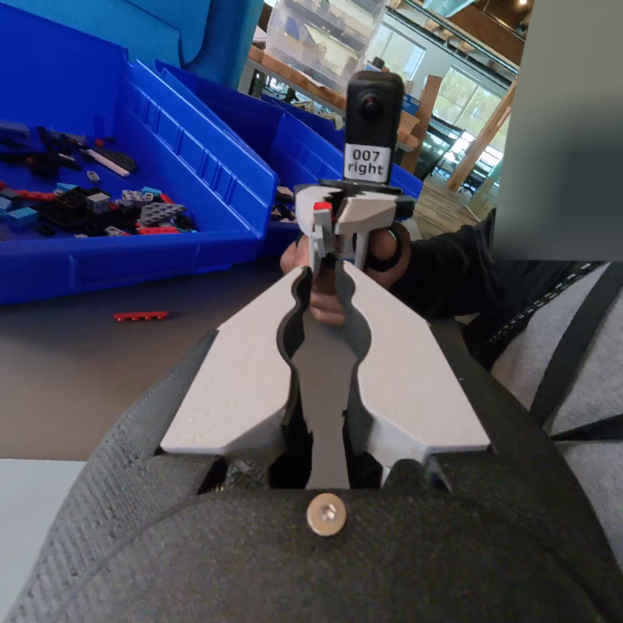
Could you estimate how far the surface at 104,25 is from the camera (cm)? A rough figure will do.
39 centimetres
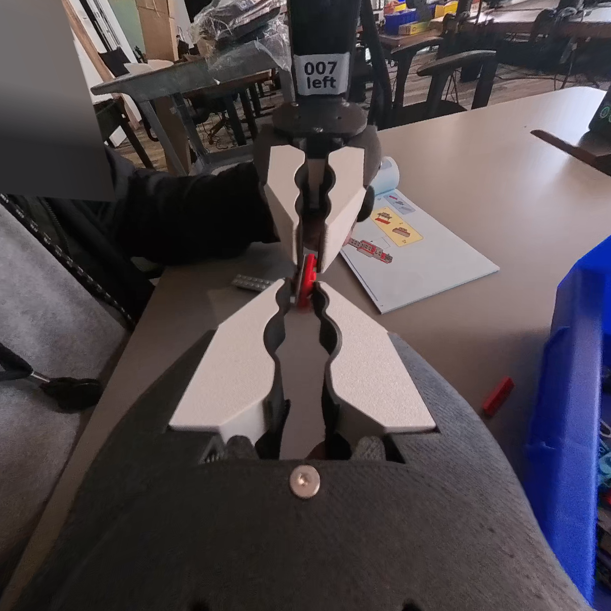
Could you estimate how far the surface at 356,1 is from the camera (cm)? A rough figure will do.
15 centimetres
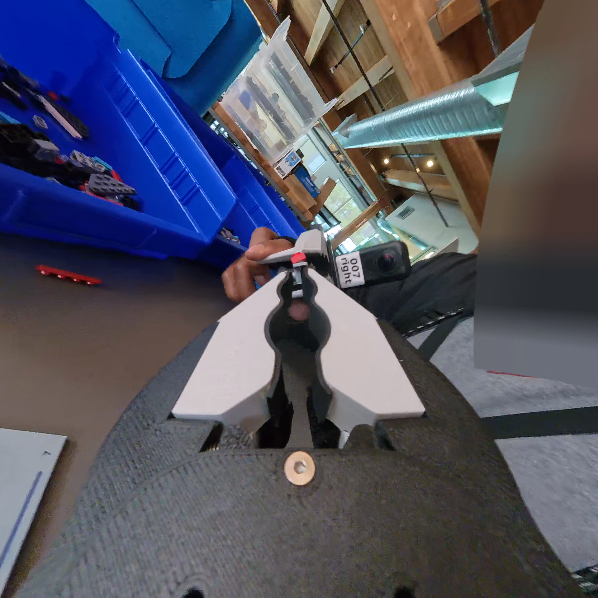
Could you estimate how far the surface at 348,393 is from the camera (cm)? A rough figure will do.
7 centimetres
